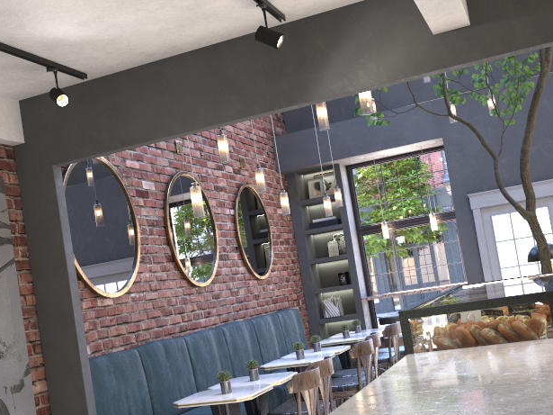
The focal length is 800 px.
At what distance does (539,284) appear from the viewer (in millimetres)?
3345

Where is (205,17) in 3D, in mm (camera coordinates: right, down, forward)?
(-402, -1065, 4531)

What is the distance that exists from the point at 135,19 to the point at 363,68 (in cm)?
134

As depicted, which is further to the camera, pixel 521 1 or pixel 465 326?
pixel 521 1

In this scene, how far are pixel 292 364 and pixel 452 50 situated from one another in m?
3.46

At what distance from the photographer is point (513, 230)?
399 inches

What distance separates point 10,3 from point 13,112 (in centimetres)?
168

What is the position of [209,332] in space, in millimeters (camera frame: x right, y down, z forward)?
(-652, 1209, 7643)

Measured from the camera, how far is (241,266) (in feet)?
30.3

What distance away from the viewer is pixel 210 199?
28.6 ft

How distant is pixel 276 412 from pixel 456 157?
544cm

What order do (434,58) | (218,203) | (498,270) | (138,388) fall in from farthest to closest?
(498,270)
(218,203)
(138,388)
(434,58)

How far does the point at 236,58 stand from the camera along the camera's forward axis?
497 cm

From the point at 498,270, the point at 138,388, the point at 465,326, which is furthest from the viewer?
the point at 498,270

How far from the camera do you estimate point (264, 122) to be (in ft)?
36.3

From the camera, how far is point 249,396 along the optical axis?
5.33 m

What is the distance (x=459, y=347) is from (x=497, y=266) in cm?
776

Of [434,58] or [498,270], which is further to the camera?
[498,270]

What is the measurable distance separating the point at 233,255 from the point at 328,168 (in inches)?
120

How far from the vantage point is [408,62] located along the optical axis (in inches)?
182

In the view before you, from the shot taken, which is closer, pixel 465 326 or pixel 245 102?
pixel 465 326

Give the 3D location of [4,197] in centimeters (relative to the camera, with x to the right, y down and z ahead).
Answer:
(-181, -7, 521)

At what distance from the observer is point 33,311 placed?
5349 millimetres
